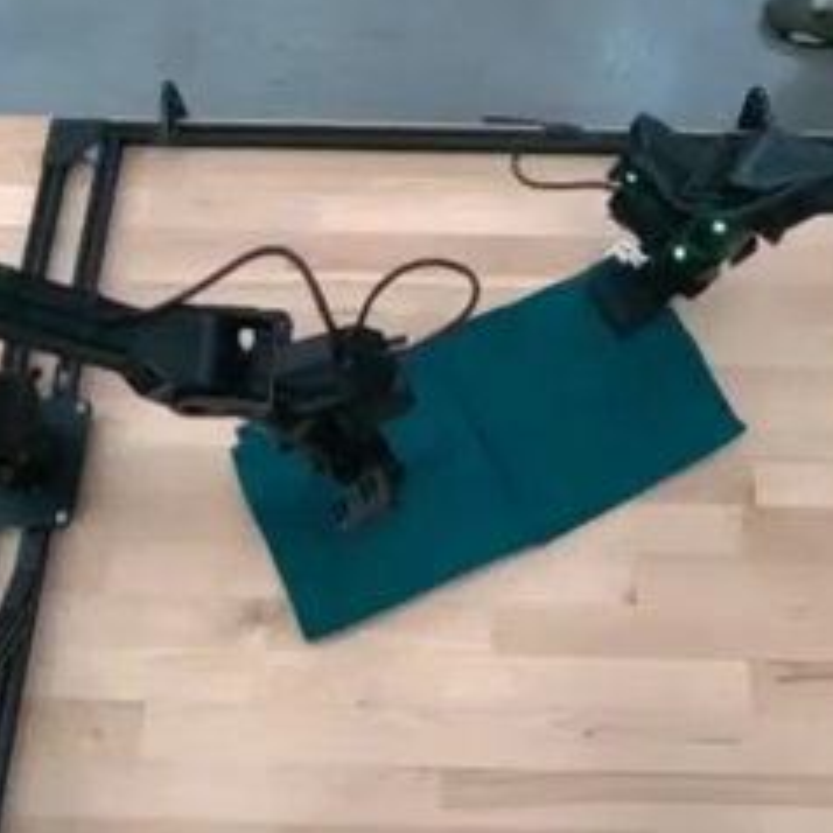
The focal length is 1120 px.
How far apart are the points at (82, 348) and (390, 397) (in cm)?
24.5
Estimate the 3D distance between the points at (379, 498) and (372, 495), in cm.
0.7
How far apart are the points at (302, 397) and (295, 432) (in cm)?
6.2
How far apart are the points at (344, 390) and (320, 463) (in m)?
0.135
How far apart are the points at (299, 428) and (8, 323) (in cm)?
24.3
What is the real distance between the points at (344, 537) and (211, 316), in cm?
20.8
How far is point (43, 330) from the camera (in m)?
0.725
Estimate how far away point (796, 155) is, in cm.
84.9
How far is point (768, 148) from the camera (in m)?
0.869
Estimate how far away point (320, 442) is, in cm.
89.6
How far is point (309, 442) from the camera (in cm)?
89.3
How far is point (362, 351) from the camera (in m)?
0.823
